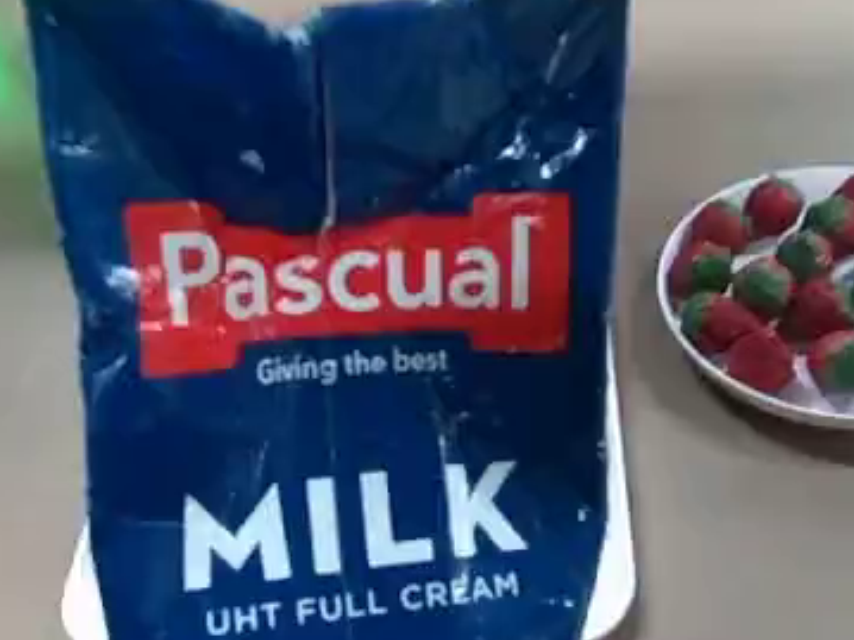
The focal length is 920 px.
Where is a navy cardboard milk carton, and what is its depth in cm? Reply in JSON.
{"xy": [338, 222], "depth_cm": 9.2}
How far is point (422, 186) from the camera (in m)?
0.092
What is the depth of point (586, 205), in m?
0.094
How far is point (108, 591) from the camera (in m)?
0.099
